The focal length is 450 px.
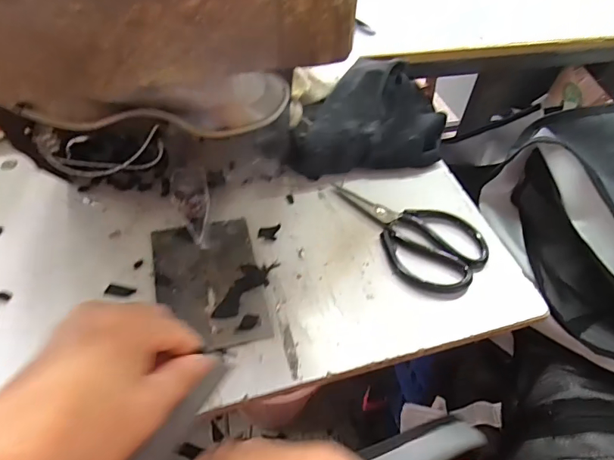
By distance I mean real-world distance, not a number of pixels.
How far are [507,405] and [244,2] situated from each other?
51.6 centimetres

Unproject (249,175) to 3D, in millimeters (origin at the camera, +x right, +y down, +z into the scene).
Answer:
(-65, -62, 519)

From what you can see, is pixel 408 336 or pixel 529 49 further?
pixel 529 49

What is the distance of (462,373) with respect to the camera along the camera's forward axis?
60.0 centimetres

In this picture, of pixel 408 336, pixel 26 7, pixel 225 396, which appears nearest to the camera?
pixel 26 7

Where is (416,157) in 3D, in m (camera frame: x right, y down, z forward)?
(0.132, -0.087, 0.536)

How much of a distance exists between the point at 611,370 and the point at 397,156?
325 mm

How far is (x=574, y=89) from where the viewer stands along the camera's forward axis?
1282mm

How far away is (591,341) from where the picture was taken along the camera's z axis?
1.459 feet

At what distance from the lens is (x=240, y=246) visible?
0.451m

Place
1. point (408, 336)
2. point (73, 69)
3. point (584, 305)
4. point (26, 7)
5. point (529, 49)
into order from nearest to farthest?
1. point (26, 7)
2. point (73, 69)
3. point (408, 336)
4. point (584, 305)
5. point (529, 49)

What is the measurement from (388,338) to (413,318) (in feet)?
0.110

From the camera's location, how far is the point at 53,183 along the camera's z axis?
0.495 metres

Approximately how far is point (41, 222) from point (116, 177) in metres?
0.084

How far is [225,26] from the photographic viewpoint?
22.9cm

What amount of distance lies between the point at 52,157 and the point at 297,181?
24.8 cm

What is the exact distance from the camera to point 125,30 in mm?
219

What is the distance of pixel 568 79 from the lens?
1290 mm

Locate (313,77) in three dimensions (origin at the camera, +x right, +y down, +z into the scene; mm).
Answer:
(7, -170, 504)

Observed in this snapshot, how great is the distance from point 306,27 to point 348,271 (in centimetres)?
25.1

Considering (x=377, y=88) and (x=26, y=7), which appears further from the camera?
(x=377, y=88)

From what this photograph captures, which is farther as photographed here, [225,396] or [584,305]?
[584,305]

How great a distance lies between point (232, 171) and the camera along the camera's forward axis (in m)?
0.518
